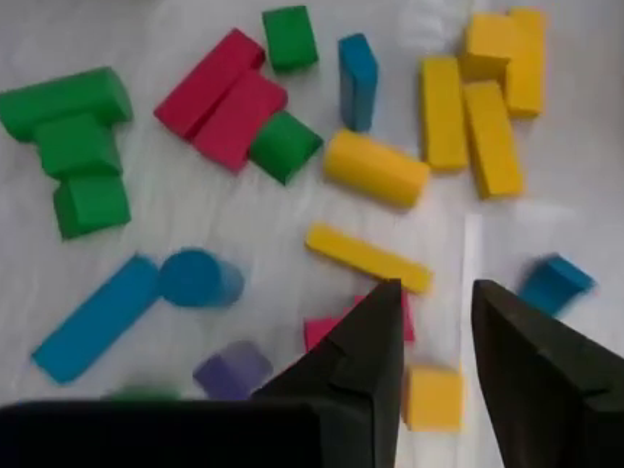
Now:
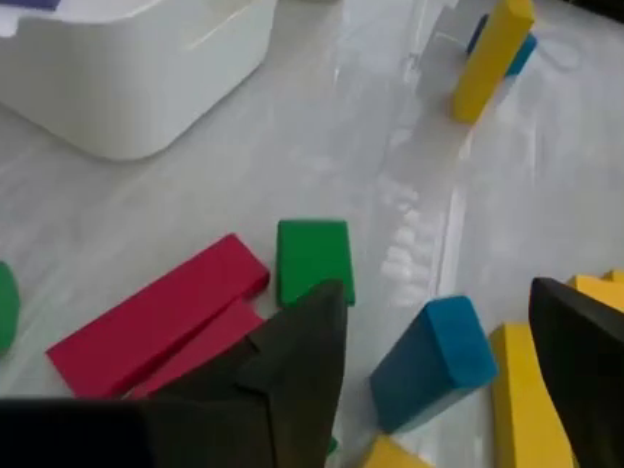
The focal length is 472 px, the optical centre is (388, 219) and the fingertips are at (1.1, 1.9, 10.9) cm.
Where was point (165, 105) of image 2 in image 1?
out of view
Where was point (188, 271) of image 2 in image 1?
[213, 59]
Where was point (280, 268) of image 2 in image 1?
[270, 46]
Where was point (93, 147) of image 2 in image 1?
out of view
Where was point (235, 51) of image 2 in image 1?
out of view
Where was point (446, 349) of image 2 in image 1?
[359, 78]
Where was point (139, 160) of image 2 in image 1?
out of view
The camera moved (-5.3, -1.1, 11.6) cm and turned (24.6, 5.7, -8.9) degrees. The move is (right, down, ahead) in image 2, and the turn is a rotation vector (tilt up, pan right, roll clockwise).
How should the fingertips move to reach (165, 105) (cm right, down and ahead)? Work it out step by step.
Match in image 1: out of view, so can't triangulate
Depth ≈ 20.2 cm
Right of the camera = (x - centre x) × depth / focal length = (165 - 388) × 20.2 / 472 = -9.5 cm
Down from the camera = (y - centre y) × depth / focal length = (105 - 219) × 20.2 / 472 = -4.9 cm
Offset = (right, down, depth) - fingertips = (-9.5, -4.9, 20.2) - (1.1, 1.9, 10.9) = (-10.6, -6.8, 9.3) cm
Between the fingers? no
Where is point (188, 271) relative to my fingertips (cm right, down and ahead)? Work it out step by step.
Match in image 1: (213, 59)
Lens distortion: small, but the parallax is too slight for a reliable depth
Depth ≈ 18.1 cm
Right of the camera = (x - centre x) × depth / focal length = (188 - 388) × 18.1 / 472 = -7.7 cm
Down from the camera = (y - centre y) × depth / focal length = (271 - 219) × 18.1 / 472 = 2.0 cm
Offset = (right, down, depth) - fingertips = (-7.7, 2.0, 18.1) - (1.1, 1.9, 10.9) = (-8.8, 0.1, 7.2) cm
Between the fingers? no
